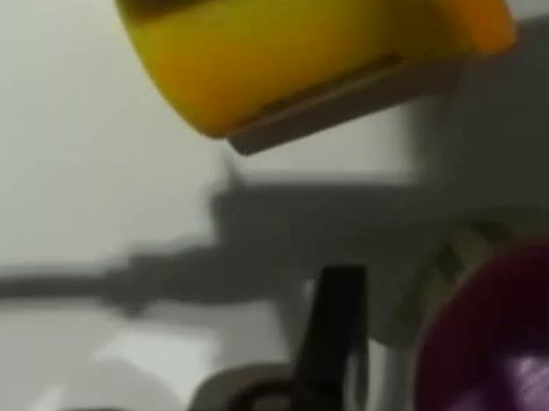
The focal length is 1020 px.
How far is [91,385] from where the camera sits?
216 mm

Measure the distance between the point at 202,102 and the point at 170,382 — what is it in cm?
7.1

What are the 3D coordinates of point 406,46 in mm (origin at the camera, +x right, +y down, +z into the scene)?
(21, -26, 163)

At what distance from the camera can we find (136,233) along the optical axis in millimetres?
209

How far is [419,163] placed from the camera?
204 mm

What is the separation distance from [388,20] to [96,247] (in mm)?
82

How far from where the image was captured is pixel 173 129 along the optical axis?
0.671ft

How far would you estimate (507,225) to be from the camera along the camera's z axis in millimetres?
206

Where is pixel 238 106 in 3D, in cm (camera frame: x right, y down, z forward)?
(-0.6, -1.6, 17.0)

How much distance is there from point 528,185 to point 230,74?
7.2 centimetres

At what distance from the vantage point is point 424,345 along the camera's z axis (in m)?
0.167

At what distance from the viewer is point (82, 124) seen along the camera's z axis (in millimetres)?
205

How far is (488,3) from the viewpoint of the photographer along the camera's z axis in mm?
156

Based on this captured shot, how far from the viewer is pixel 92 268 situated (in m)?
0.211

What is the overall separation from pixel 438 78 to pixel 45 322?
9.2 centimetres

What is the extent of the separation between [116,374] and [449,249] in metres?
0.072

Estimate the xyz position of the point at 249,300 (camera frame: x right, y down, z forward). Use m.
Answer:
(-0.004, 0.019, 0.211)

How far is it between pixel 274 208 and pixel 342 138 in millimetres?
20
